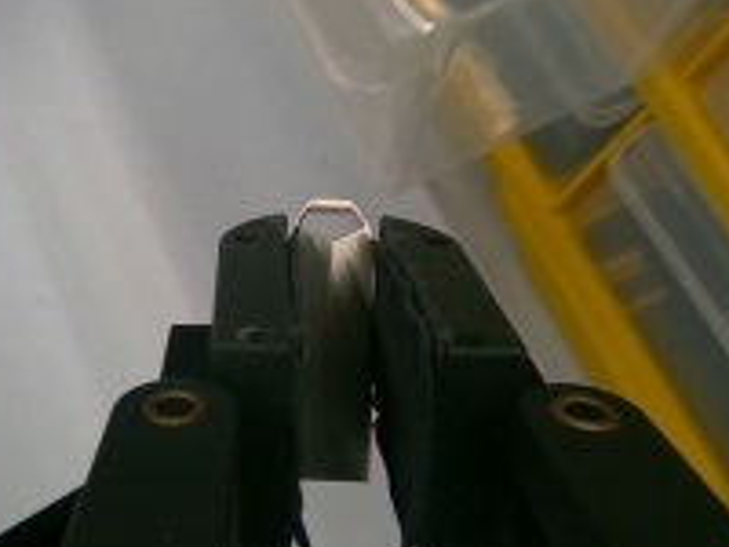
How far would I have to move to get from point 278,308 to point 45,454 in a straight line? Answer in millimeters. Straight line: 236 millimeters.
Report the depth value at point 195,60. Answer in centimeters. I'd say 32.8 centimeters.
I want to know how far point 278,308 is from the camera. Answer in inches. Point 278,308 sits about 3.2 inches away.
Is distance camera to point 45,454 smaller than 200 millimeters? No
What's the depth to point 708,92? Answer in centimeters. Point 708,92 sits about 20.3 centimeters away.
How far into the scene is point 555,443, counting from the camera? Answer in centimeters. I'd say 6.7 centimeters.
